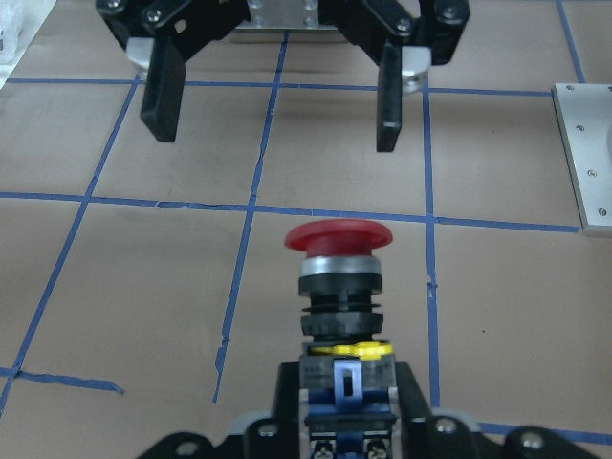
Relative to the camera, the button at 338,238 sits at a depth of 0.144 m.
The depth at the surface at 36,262 is 0.584 m.
The surface at 176,351 lies at a distance from the button at 338,238 of about 0.427 m.
The camera's distance to the surface at 93,65 is greater than its distance to the surface at 395,179 by 0.156 m.
The real-world distance between the surface at 338,445 and the surface at 36,262 is approximately 0.593 m.
